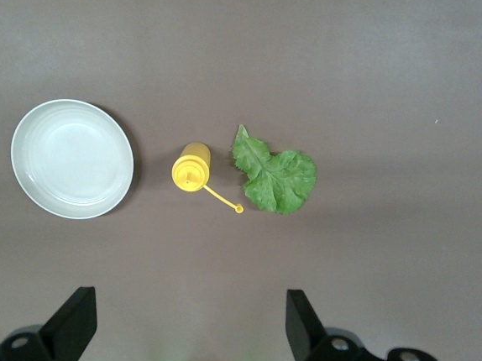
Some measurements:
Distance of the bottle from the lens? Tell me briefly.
15.6 inches, roughly.
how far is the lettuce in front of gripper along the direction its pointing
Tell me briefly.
About 14.8 inches along the axis.
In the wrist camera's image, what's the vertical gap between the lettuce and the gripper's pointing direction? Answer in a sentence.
Jog 1.0 inches up.
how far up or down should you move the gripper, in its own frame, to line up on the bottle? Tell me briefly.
1.8 inches up in the wrist view.
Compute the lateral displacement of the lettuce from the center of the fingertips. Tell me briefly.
For the lettuce: 4.4 inches to the right.
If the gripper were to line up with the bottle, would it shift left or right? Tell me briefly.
Hmm, left.
